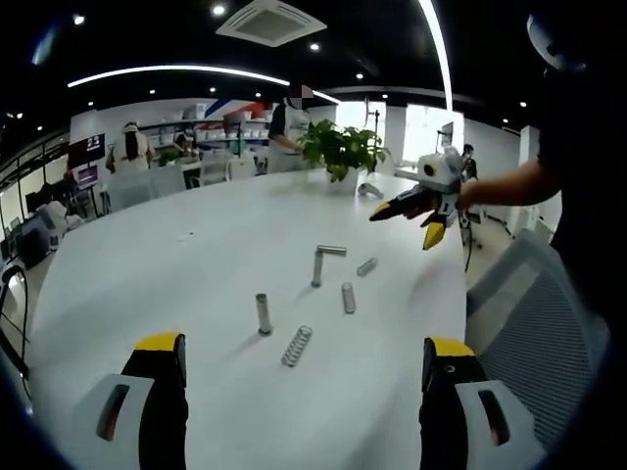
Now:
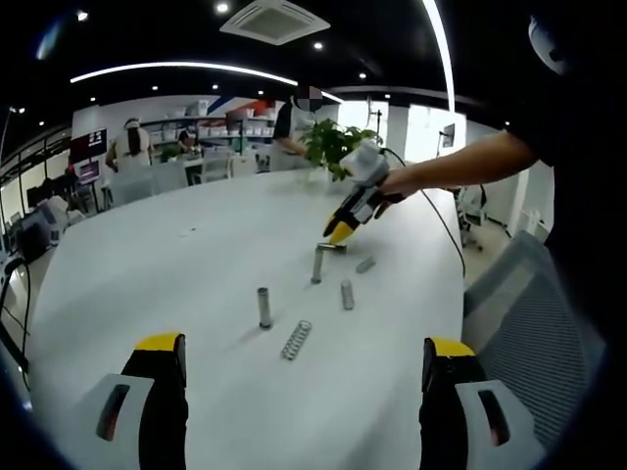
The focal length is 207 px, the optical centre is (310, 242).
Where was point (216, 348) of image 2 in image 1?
[215, 354]
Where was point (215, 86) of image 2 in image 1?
[212, 89]
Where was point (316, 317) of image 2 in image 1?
[317, 322]
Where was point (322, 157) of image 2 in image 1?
[321, 158]
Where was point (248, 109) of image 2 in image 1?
[246, 111]
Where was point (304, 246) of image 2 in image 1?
[303, 249]
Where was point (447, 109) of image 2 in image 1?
[444, 108]
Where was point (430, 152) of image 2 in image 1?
[428, 151]
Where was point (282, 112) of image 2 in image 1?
[277, 112]
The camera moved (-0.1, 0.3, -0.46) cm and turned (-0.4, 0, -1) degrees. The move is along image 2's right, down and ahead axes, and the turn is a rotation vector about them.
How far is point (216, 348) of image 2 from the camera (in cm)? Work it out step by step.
In image 1: (215, 354)
Lens distortion: too large to triangulate
Estimated depth ~ 19.3 cm
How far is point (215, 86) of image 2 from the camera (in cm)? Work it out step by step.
In image 1: (212, 89)
Lens distortion: too large to triangulate
Estimated depth ~ 365.5 cm
